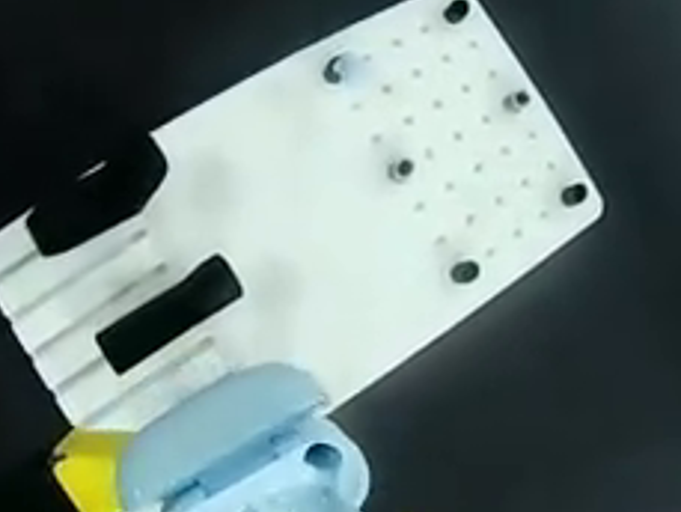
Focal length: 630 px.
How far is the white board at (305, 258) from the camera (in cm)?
30.6
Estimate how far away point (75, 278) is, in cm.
26.7
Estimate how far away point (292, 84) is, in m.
0.297
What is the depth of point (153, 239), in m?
0.277
